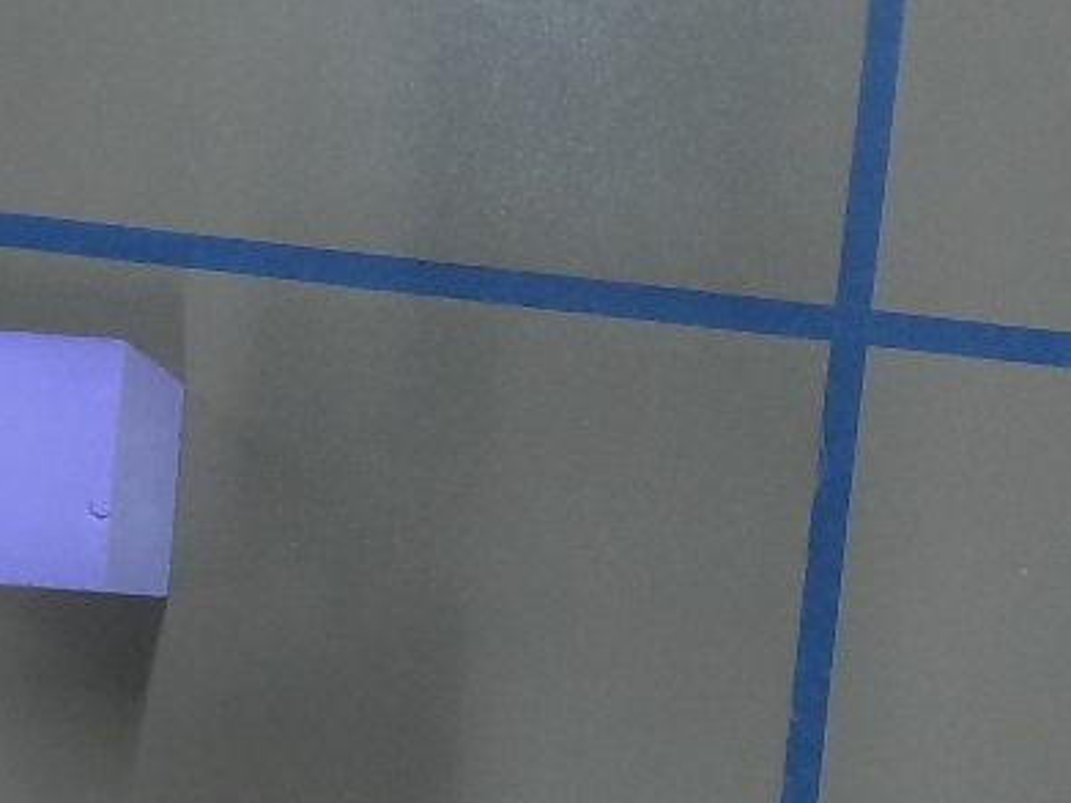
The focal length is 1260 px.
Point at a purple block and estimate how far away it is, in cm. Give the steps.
Pixel: (17, 450)
Edges: (10, 582), (27, 336)
Size in the image = √((27 - 10)² + (582 - 336)²) = 247 px
Real size ≈ 5.9 cm
Depth = focal length × real size / size in the image = 1260 × 5.9 / 247 = 30.1 cm
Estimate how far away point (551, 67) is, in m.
0.364
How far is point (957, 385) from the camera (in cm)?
35.2
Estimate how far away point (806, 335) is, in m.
0.354
